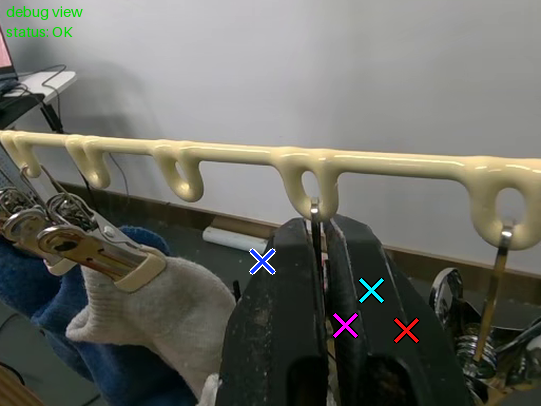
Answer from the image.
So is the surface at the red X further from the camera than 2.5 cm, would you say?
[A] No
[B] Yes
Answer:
B
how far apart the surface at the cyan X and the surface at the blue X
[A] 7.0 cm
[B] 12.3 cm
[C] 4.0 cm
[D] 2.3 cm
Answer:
D
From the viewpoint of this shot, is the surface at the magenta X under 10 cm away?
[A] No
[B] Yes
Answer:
B
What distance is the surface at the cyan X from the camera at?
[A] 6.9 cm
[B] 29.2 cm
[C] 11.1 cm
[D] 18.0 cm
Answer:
A
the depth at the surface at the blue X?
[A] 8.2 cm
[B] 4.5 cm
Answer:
A
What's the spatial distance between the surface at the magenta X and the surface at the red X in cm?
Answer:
1.0 cm
